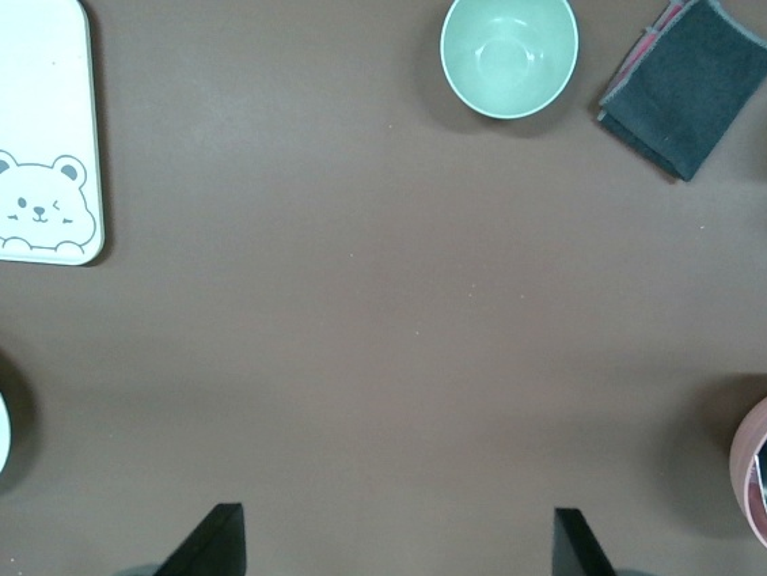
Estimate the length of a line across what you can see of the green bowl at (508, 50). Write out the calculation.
True size ≈ 11.8 cm
Edges: (441, 59), (576, 59)
Size in the image = 576 - 441 = 135 px
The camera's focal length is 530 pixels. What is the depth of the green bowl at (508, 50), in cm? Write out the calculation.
Distance = focal length * true size / size in the image = 530 * 11.8 / 135 = 46.3 cm
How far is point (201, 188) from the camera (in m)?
0.535
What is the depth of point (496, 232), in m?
0.536
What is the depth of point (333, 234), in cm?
54.1
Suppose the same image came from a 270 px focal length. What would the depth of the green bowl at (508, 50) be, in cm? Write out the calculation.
Distance = focal length * true size / size in the image = 270 * 11.8 / 135 = 23.6 cm
